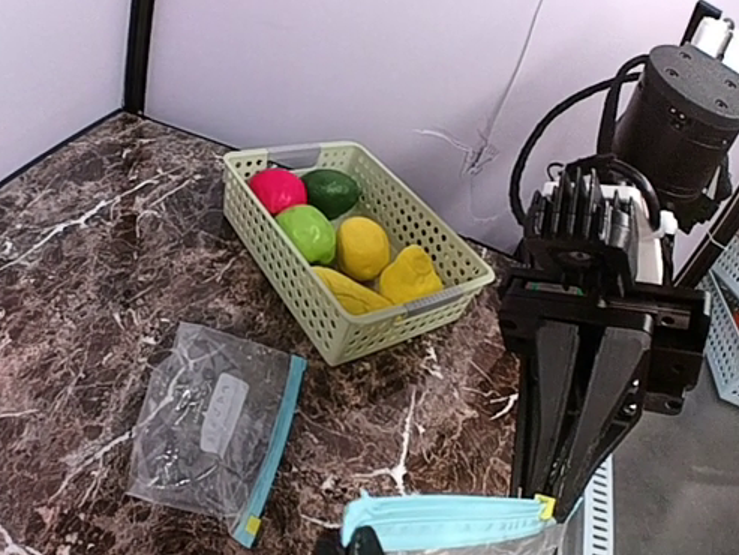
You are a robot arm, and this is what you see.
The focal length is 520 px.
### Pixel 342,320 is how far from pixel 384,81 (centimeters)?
42.9

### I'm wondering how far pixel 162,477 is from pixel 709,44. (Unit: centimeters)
58.3

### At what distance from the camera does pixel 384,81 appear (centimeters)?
73.2

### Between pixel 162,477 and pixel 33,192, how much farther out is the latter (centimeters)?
21.3

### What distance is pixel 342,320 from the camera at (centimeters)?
46.3

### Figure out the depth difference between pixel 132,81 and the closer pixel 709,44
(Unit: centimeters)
45.0

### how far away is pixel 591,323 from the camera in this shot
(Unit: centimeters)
20.3

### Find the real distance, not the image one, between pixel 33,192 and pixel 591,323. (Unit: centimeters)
65.4

